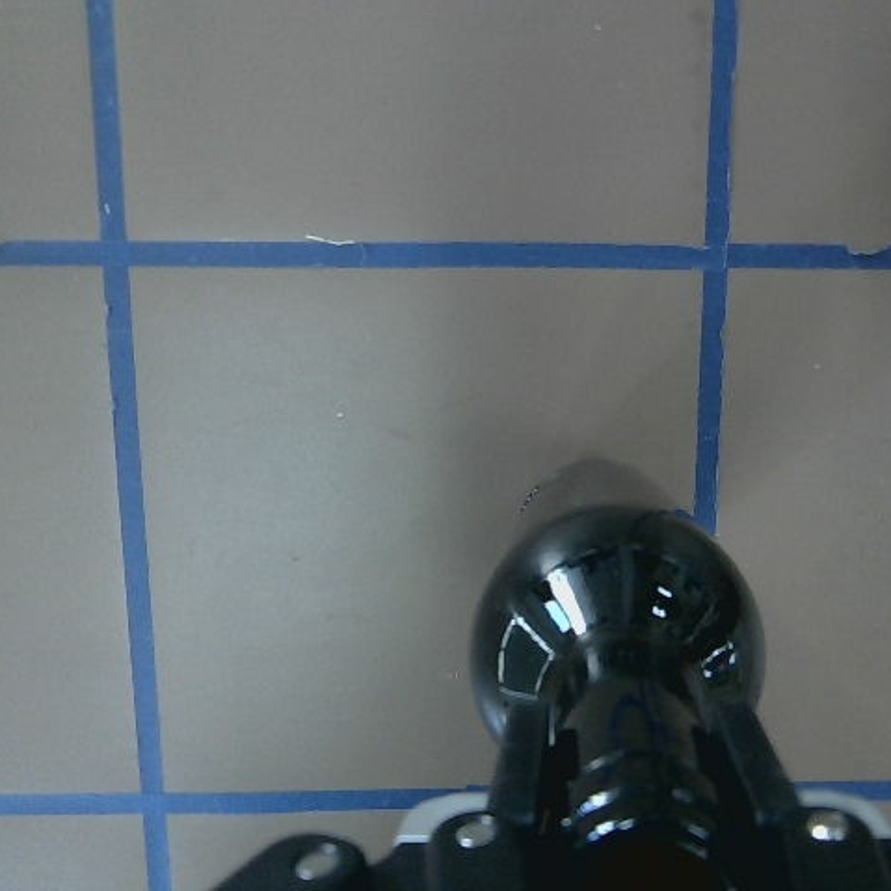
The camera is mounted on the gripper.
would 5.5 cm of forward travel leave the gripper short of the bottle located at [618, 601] no
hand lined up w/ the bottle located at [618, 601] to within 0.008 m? no
